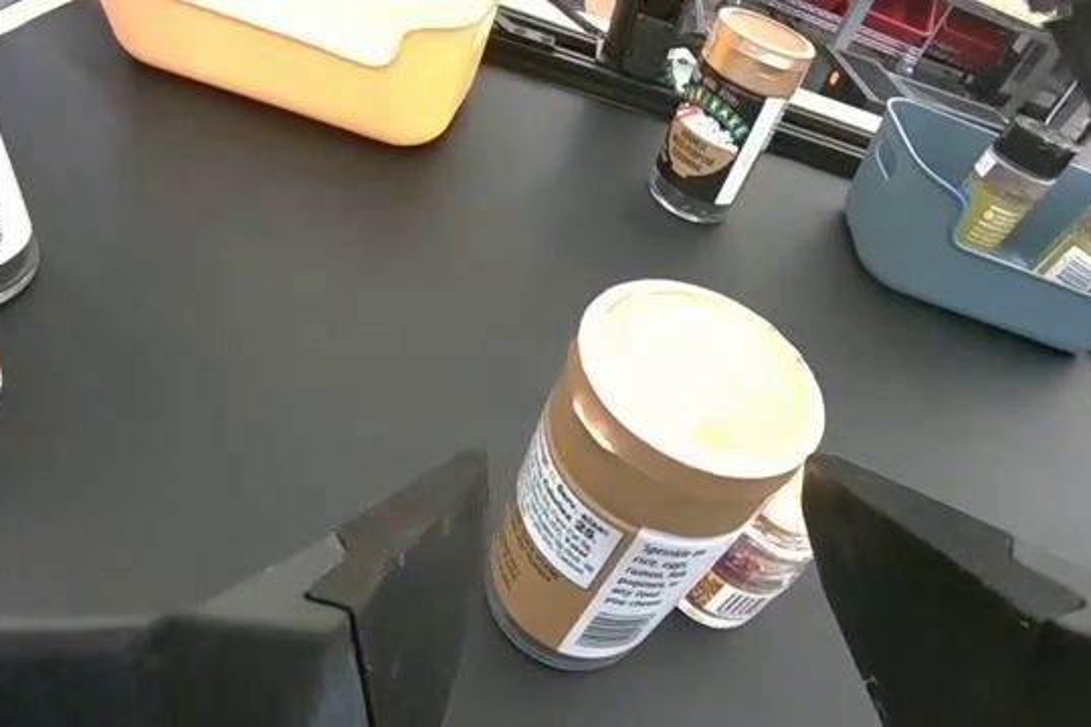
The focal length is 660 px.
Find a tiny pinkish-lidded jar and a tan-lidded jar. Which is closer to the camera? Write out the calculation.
Tiny pinkish-lidded jar: pixel (750, 570), depth ≈ 20.1 cm
Tan-lidded jar: pixel (667, 475), depth ≈ 12.8 cm
Depths: 12.8 < 20.1
Closer to the camera: tan-lidded jar
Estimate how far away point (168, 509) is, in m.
0.198
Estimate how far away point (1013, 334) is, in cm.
43.7
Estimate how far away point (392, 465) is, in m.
0.232
